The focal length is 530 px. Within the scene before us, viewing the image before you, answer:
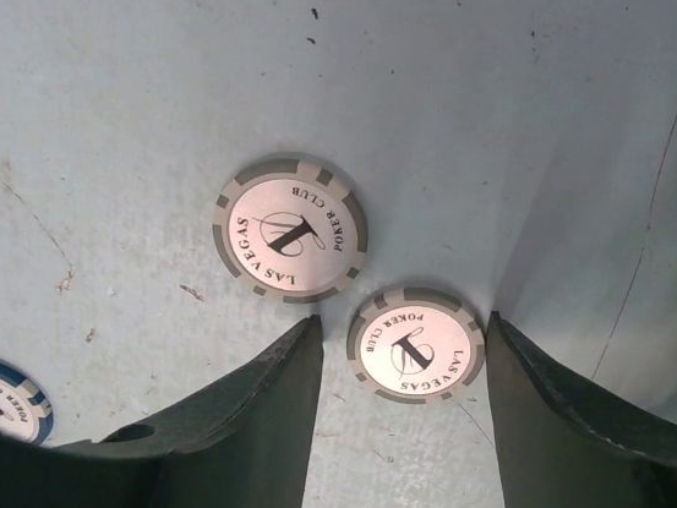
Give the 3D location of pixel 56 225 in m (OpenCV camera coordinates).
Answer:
(-0.074, -0.007, 0.151)

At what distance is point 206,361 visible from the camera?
166 millimetres

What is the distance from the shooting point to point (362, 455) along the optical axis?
175mm

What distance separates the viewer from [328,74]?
0.12 m

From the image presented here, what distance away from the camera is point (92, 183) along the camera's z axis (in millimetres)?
143

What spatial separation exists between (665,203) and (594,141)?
1.00 inches

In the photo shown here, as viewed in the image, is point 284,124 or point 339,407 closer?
point 284,124

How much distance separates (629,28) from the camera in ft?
0.35

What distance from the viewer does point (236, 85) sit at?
12.6 cm

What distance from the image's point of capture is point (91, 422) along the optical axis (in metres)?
0.18

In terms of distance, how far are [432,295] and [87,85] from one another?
9.9 cm

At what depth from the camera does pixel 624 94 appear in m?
0.11

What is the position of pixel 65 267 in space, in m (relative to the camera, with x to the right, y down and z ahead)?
(-0.075, 0.004, 0.157)

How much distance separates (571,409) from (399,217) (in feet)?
0.23

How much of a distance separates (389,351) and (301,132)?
6.5cm

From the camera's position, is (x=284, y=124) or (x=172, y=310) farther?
(x=172, y=310)

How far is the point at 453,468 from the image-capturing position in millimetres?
173

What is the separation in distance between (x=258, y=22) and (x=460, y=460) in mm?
142

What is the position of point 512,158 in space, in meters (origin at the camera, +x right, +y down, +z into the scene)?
(0.042, -0.023, 0.124)

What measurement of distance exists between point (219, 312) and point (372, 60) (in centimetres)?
8.2
